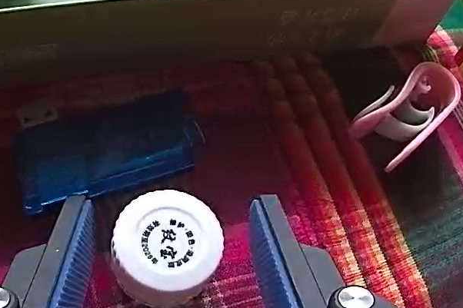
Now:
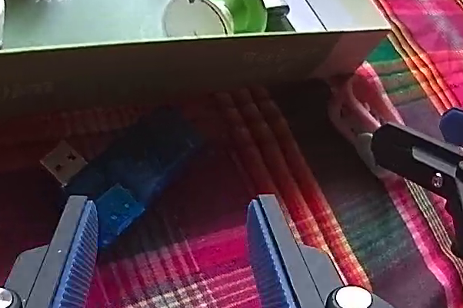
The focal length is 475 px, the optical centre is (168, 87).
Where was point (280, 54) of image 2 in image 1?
[327, 12]
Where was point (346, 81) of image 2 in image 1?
[416, 50]
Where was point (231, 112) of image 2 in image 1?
[272, 83]
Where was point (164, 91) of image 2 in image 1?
[190, 58]
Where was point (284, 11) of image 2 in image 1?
out of view
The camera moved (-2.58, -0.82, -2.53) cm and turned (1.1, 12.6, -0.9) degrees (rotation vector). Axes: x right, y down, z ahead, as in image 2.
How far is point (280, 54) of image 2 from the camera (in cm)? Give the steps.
Same point in image 1: (327, 12)
Lens distortion: too large to triangulate
Estimated depth ≈ 19.1 cm
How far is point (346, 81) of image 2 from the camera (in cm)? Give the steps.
Same point in image 1: (416, 50)
Lens distortion: too large to triangulate
Estimated depth ≈ 23.1 cm
